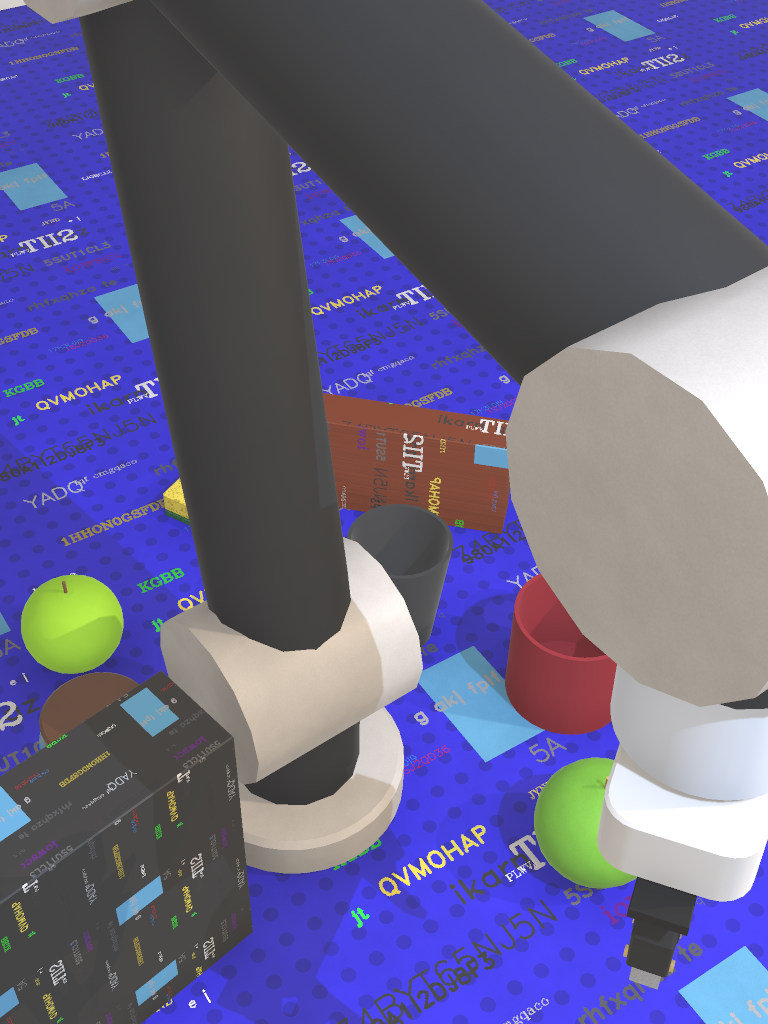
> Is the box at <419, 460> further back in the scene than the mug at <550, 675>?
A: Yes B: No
A: Yes
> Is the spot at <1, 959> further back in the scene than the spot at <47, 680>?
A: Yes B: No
B: No
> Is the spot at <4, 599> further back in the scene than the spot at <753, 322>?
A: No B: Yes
B: Yes
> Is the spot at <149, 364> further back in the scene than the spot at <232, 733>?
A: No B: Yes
B: Yes
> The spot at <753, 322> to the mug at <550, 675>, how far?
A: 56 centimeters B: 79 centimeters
A: 56 centimeters
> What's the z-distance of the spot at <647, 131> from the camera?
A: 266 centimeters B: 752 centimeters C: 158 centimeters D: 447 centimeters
C: 158 centimeters
